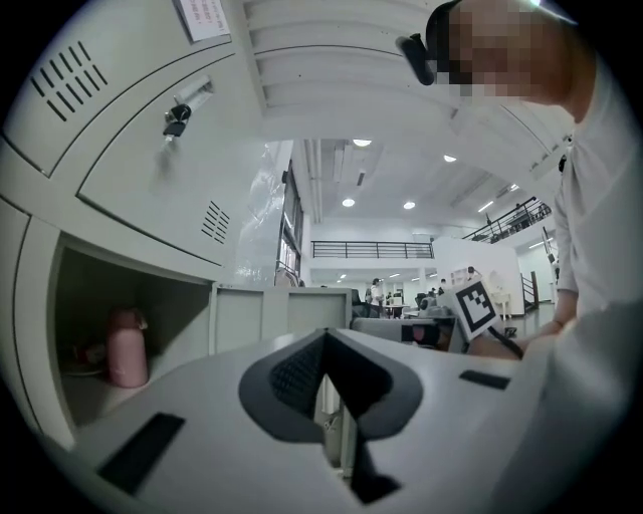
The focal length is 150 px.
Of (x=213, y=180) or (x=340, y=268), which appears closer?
(x=213, y=180)

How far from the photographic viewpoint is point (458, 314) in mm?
134

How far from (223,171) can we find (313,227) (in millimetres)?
6501

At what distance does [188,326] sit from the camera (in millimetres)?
254

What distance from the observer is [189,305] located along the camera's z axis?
0.862ft

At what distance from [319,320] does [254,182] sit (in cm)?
49.3

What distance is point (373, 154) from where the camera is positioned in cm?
369.7

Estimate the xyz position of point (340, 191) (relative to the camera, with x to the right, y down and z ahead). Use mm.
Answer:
(615, -2412, 5210)

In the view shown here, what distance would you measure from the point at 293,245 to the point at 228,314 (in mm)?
3965

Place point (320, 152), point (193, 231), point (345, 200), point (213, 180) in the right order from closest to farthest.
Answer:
point (193, 231)
point (213, 180)
point (320, 152)
point (345, 200)

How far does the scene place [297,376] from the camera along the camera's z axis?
2.86 inches

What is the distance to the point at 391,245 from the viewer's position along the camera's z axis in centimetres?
624.3

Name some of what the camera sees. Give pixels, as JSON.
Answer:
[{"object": "pink bottle", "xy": [127, 347]}]

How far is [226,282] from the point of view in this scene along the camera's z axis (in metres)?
0.27

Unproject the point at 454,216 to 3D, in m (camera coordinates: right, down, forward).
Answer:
(6.150, -1.937, 5.652)

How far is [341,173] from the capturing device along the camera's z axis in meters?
4.38

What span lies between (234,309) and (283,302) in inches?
3.67

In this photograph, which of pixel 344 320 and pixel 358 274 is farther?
pixel 358 274
